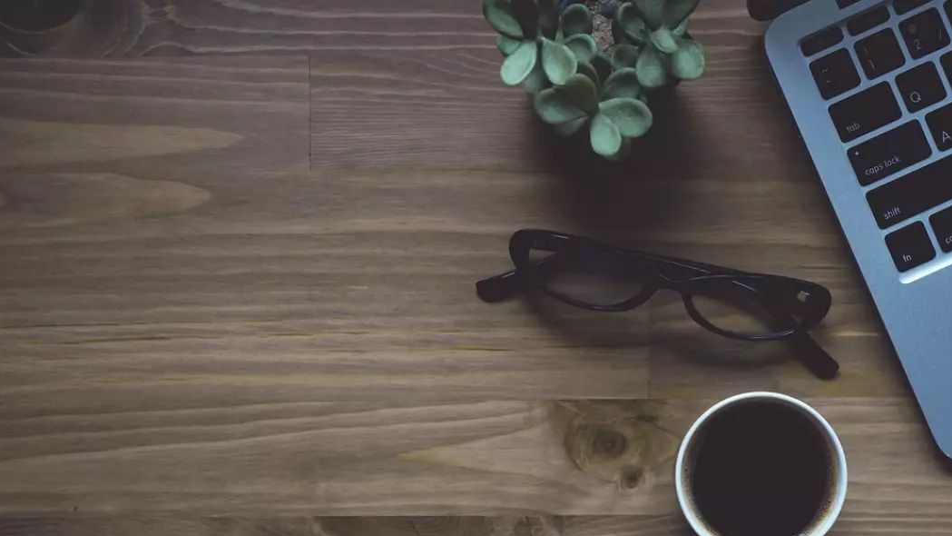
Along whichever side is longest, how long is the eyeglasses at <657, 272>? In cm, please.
13.4 centimeters
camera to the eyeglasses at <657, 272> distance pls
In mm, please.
601 millimeters
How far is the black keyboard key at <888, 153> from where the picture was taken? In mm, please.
591 millimeters
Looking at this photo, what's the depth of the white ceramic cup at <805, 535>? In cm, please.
58.5 centimeters
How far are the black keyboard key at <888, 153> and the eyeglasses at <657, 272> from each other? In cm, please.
9.7 centimeters
